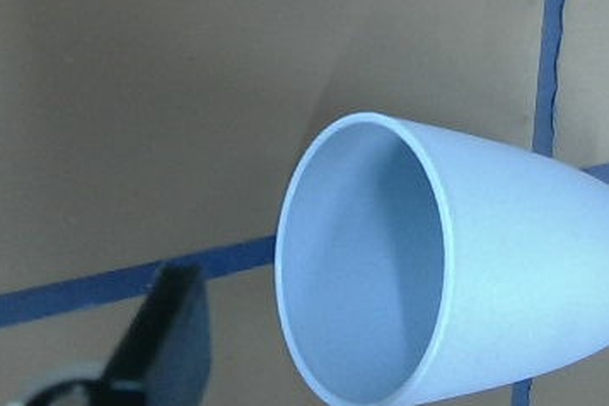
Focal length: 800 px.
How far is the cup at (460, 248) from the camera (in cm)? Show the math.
True size ≈ 6.4 cm
Opposite edges: (434, 127), (491, 387)
Size in pixels = √((491 - 434)² + (387 - 127)²) = 266 px
Distance from the camera = focal length × true size / size in pixels = 800 × 6.4 / 266 = 19.2 cm
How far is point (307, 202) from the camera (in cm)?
21.8
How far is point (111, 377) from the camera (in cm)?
10.9
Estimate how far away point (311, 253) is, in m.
0.219
